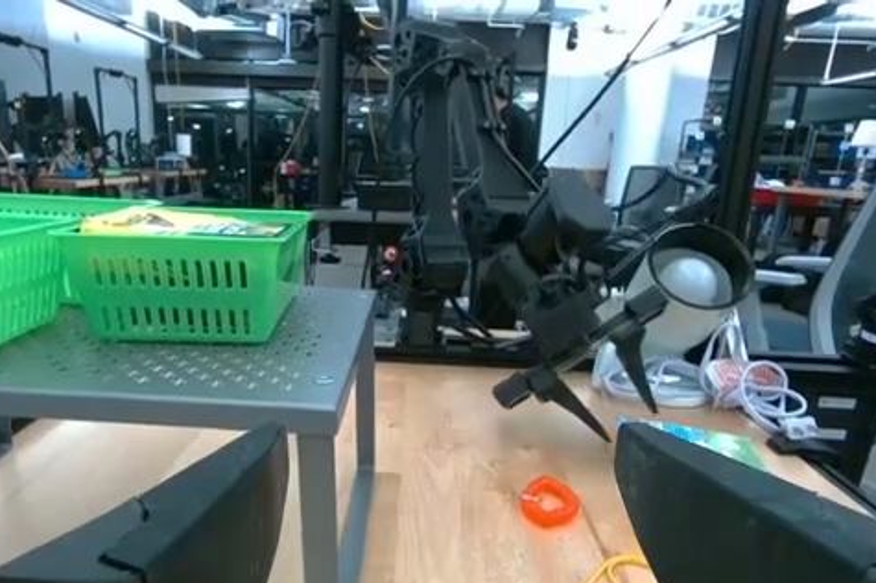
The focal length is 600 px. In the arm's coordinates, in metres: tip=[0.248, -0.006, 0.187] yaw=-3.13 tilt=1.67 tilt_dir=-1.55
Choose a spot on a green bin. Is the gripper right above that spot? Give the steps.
Green bin: pixel (166, 286)
Spot straight below the gripper: below the picture
Gap right in the picture ~ -0.127 m
Gap up in the picture ~ 0.191 m
Picture right, in the arm's axes = (cos(yaw), sin(yaw)) = (cos(-3.13), sin(-3.13)) = (-1.000, -0.012)
Picture up, in the arm's axes = (-sin(yaw), cos(yaw)) = (0.012, -1.000)
Move = gap right * picture right + gap up * picture up = -0.127 * (-1.000, -0.012) + 0.191 * (0.012, -1.000) = (0.129, -0.189) m
New position = tip + move = (0.248, -0.006) + (0.129, -0.189) = (0.377, -0.195) m
Length of the move = sqrt(0.129**2 + (-0.189)**2) = 0.229 m
Lined up (within 0.02 m)? 0.229 >= 0.02, so no
